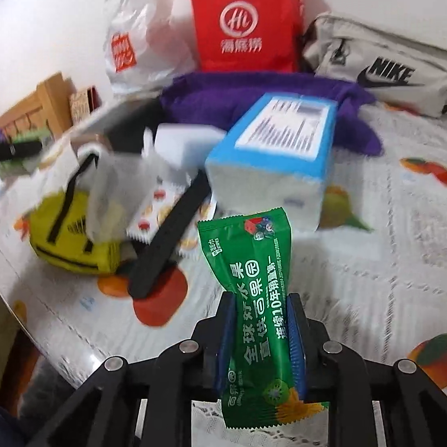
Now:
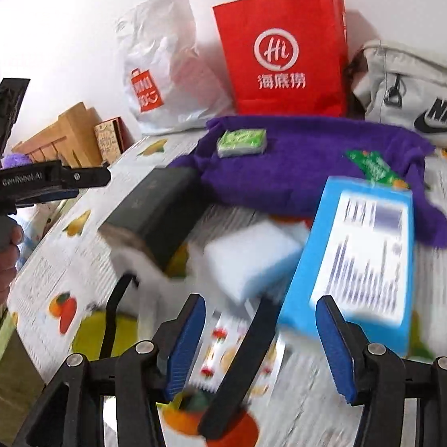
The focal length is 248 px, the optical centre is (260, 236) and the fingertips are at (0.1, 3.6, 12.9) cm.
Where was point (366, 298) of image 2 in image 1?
[283, 142]
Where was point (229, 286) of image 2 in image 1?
[172, 154]
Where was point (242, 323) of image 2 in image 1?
[180, 187]
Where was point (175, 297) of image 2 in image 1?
[126, 171]
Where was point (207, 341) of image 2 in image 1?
[147, 201]
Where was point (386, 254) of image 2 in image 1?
[304, 124]
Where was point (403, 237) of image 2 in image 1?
[321, 118]
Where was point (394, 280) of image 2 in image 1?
[310, 136]
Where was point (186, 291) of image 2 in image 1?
[136, 166]
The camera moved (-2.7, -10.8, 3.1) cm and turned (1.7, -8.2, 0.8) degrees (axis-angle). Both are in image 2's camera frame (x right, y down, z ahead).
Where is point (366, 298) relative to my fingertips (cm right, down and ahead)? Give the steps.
Same point in image 1: (283, 142)
Lens distortion: too large to triangulate
Depth by eye ≈ 14.8 cm
Right of the camera ≈ 6.9 cm
Down from the camera ≈ 4.0 cm
From the fingertips = (right, down, depth) - fingertips = (6.9, 4.0, 14.8) - (0.1, 3.6, 12.9) = (6.8, 0.4, 1.9) cm
Between the fingers? no
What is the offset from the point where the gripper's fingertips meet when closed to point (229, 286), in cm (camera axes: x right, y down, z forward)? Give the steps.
Same point in image 1: (172, 154)
Lens distortion: too large to triangulate
Depth by eye ≈ 19.2 cm
Right of the camera ≈ -2.5 cm
Down from the camera ≈ 4.0 cm
From the fingertips = (right, down, depth) - fingertips = (-2.5, 4.0, 19.2) - (0.1, 3.6, 12.9) = (-2.6, 0.4, 6.3) cm
Between the fingers? no
